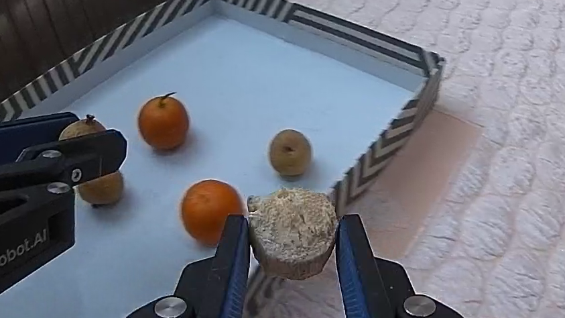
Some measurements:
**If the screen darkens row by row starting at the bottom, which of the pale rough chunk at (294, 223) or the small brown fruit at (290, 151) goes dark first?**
The pale rough chunk.

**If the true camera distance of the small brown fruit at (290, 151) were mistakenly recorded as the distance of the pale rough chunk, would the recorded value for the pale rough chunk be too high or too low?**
Too high.

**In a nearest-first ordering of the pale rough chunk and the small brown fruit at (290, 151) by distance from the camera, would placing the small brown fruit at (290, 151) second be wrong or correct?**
Correct.

